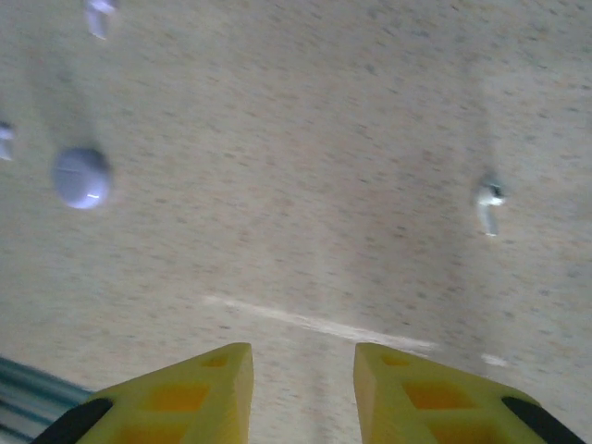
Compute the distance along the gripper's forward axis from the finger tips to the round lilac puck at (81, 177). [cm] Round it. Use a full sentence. Along the tool axis, the round lilac puck at (81, 177) sits beyond the tool tip by 20cm.
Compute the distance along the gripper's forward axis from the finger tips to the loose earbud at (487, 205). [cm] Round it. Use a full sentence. Along the tool axis, the loose earbud at (487, 205) sits beyond the tool tip by 12cm.
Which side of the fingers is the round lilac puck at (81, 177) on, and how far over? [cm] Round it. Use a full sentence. Measured left/right from the fingertips, the round lilac puck at (81, 177) sits 17cm to the left.
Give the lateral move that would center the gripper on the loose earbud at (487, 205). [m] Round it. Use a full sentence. The side offset from the fingertips to the loose earbud at (487, 205) works out to 0.11m to the right.
